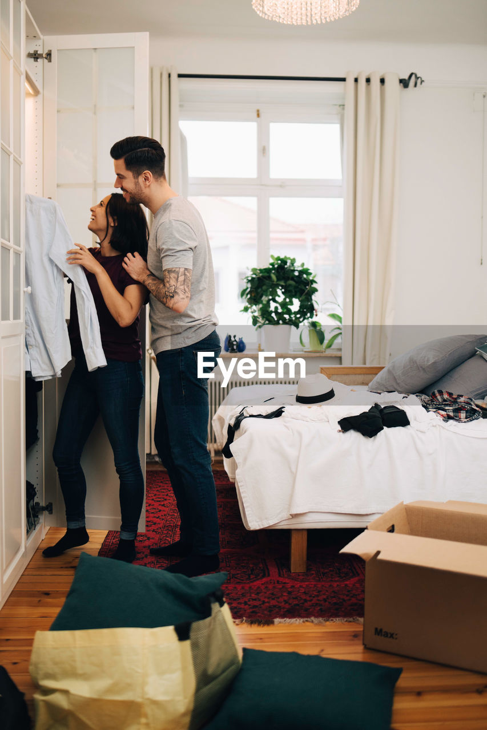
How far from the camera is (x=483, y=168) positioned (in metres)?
4.27

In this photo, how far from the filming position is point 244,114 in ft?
14.0

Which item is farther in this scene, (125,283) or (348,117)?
(348,117)

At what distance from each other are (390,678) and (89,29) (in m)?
4.19

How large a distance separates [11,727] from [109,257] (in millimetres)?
1506

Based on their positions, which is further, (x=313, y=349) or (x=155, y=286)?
(x=313, y=349)

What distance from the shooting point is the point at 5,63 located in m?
1.75

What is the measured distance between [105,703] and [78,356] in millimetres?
1263

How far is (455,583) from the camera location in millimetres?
1372

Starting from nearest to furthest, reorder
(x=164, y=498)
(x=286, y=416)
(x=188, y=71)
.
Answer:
(x=286, y=416) < (x=164, y=498) < (x=188, y=71)

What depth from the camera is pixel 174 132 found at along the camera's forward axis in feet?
12.9

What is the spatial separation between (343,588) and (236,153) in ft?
11.2

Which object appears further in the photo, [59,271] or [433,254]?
[433,254]

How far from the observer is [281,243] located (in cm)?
441

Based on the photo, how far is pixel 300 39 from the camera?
4.04 meters

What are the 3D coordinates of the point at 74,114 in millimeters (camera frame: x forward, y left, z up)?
(2412, 722, 1071)

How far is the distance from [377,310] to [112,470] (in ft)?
8.29

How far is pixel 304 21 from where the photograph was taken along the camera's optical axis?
3055 mm

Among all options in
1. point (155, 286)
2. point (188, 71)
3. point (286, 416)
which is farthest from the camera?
point (188, 71)

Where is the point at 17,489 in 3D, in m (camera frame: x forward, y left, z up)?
(1.91, 0.76, -0.42)

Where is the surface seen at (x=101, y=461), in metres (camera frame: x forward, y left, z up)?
(2.34, 0.59, -0.40)

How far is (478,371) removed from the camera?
2.63 m

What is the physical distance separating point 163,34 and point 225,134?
785mm
